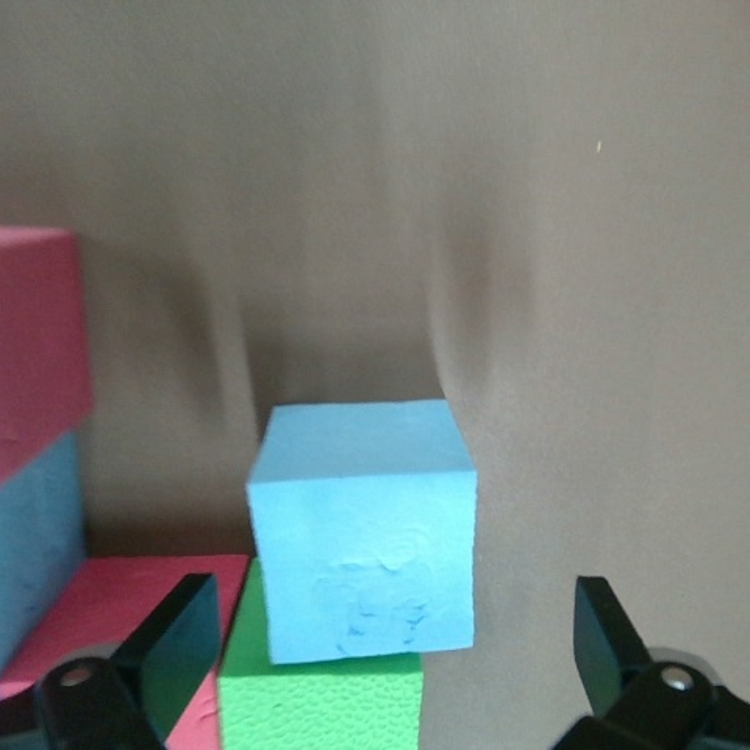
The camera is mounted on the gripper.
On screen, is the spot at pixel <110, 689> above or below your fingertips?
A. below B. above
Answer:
A
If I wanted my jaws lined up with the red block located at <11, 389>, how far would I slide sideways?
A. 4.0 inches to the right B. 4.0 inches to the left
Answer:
B
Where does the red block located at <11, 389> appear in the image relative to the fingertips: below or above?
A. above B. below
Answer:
A
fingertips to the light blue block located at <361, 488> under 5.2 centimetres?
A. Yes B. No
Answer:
A
